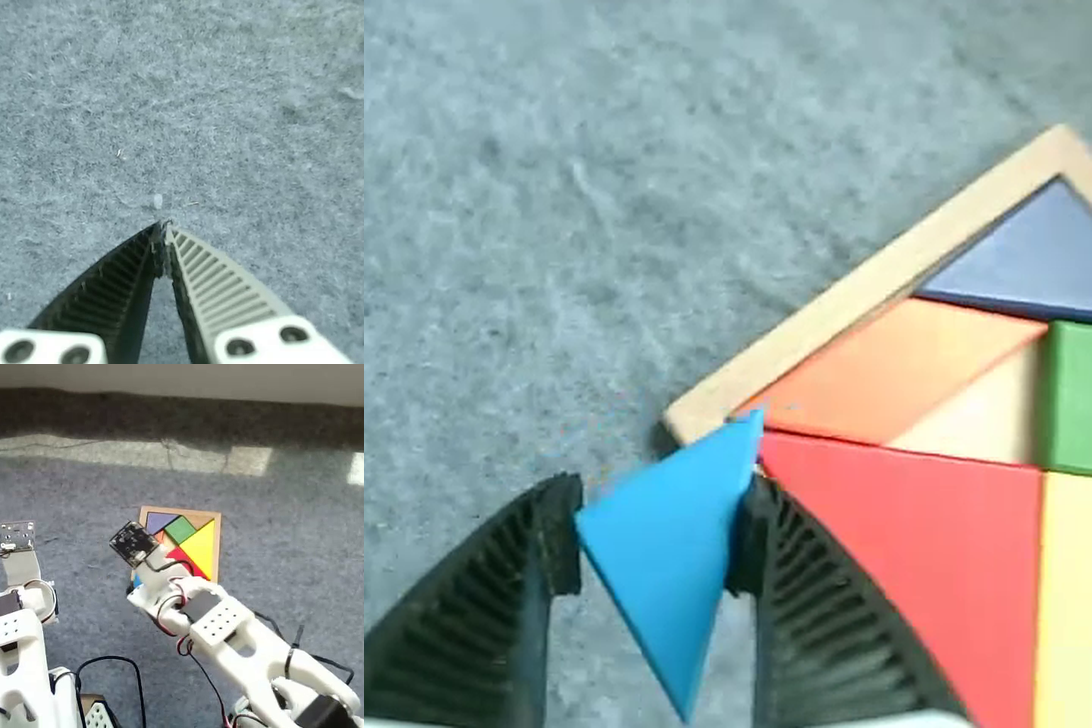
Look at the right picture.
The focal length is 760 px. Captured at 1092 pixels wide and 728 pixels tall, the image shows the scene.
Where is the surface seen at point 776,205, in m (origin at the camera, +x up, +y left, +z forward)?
(0.039, -0.012, 0.188)

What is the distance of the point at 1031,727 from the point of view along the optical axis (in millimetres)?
161

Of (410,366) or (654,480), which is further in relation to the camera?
(410,366)

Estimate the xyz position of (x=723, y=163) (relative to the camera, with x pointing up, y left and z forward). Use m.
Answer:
(0.050, 0.001, 0.189)

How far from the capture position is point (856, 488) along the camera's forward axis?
167mm

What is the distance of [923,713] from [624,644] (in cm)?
9.6

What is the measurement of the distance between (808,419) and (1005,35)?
0.388 ft

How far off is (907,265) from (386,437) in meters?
0.12

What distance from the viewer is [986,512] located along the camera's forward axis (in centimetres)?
16.9

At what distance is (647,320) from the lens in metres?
0.18

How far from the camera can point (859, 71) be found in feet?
0.65

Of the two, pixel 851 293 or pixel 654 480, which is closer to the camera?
pixel 654 480

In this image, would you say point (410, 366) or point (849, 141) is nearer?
point (410, 366)

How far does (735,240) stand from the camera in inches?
7.28

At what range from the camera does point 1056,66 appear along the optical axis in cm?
20.5

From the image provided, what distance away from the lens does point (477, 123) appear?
183 mm

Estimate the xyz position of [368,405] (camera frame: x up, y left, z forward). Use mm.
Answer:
(-9, 80, 167)

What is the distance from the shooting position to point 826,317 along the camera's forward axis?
177 millimetres

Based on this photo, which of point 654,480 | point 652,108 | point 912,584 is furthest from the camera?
point 652,108

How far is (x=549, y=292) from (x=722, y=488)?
76mm

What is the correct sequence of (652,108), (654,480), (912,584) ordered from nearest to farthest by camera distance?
(654,480) → (912,584) → (652,108)
